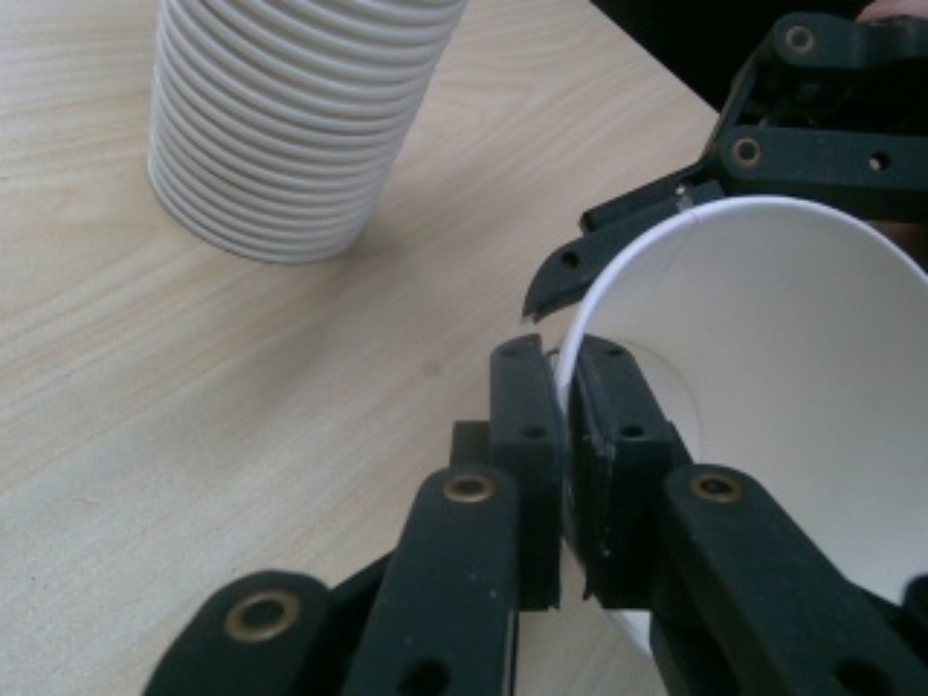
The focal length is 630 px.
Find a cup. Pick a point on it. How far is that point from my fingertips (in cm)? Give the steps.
Where the fingertips would meet: pixel (550, 390), depth ≈ 11.4 cm
Cup: pixel (294, 79), depth ≈ 15.4 cm
Ahead = object depth − fingertip depth = 15.4 − 11.4 = 4.0 cm
Right of the fingertips ≈ -5.9 cm
Down from the fingertips ≈ -7.4 cm
Distance = √(ahead² + right² + down²) = √(4.0² + (-5.9)² + (-7.4)²) = 10.3 cm
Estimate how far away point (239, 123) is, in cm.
16.3
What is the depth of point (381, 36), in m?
0.150
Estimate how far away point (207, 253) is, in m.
0.191
